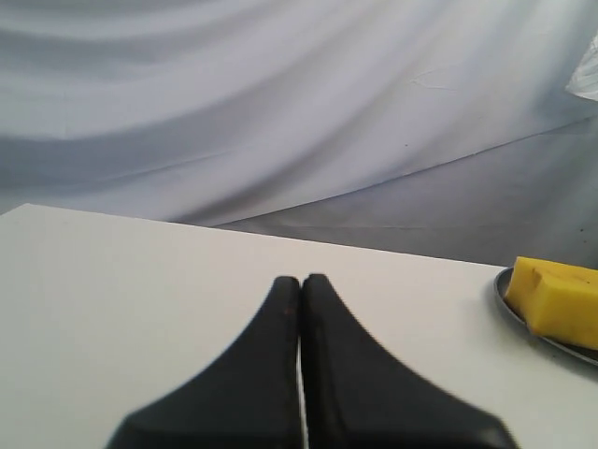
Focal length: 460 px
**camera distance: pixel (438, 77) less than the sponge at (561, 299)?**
Nope.

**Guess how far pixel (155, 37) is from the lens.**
About 994 mm.

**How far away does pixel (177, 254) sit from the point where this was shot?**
About 663 mm.

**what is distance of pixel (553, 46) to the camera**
About 1119 mm.

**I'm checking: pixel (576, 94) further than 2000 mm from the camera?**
Nope.

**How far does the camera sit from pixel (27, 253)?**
About 627 mm.

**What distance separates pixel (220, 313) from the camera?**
About 532 mm.

